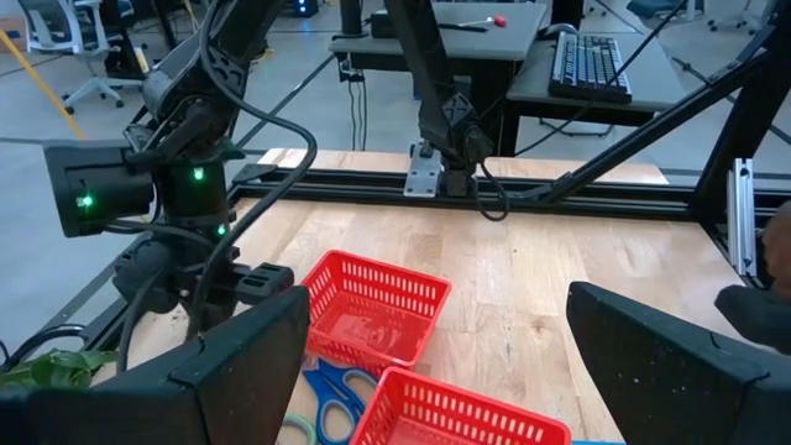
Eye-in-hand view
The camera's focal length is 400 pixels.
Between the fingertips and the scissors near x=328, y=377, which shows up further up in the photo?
the fingertips
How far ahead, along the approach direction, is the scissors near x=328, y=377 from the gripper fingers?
approximately 228mm
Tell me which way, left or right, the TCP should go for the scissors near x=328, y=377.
left
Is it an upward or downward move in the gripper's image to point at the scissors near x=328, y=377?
down
